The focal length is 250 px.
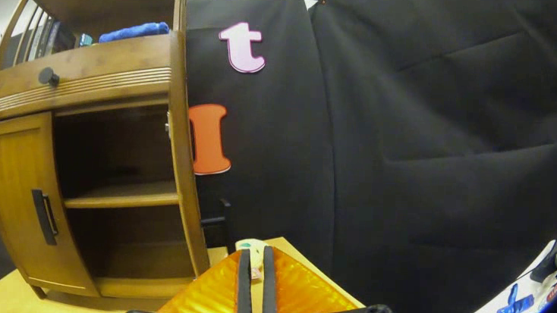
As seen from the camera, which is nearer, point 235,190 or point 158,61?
point 158,61

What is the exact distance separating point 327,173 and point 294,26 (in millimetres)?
841

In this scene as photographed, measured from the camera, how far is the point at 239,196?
1013 mm

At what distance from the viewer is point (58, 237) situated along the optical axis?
349 mm

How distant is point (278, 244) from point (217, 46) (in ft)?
3.290

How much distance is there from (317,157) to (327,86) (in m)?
0.391

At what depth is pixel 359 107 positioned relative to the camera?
96.6 cm

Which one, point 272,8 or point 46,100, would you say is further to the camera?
point 272,8

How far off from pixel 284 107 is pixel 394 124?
48.0cm

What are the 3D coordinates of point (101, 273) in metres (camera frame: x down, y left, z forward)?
(0.396, 0.489, 0.478)

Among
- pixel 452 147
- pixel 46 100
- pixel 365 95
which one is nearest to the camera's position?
pixel 46 100

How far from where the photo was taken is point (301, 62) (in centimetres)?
106.7

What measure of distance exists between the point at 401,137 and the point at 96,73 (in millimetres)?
911

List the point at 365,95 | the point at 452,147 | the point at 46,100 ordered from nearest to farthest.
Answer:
1. the point at 46,100
2. the point at 452,147
3. the point at 365,95

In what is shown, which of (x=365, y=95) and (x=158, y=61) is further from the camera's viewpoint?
(x=365, y=95)

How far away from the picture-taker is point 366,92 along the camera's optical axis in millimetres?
910

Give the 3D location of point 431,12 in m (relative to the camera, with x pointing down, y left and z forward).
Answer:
(-0.519, -0.528, 0.542)

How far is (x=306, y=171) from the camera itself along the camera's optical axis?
108.8cm

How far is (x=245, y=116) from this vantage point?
3.288ft

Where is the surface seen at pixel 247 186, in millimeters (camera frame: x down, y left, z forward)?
(144, 132, 1020)

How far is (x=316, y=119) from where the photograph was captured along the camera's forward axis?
1.090 metres

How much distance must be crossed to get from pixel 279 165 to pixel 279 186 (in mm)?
102

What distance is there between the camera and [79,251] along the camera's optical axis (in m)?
0.371
